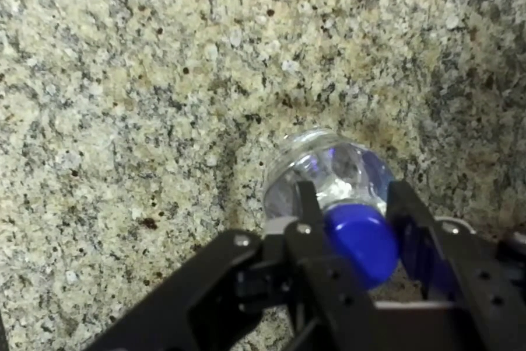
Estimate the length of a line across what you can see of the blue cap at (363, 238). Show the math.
Actual size ~ 3.1 cm
Edge pixels: (337, 205), (391, 274)
Apparent size = sqrt((391 - 337)**2 + (274 - 205)**2) = 88 px
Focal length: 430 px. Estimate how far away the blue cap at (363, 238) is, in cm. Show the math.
Depth = focal length * actual size / apparent size = 430 * 3.1 / 88 = 15.1 cm
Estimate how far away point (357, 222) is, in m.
0.149
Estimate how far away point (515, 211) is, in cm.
33.4
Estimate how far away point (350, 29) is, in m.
0.310
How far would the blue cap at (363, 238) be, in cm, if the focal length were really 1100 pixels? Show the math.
Depth = focal length * actual size / apparent size = 1100 * 3.1 / 88 = 38.8 cm
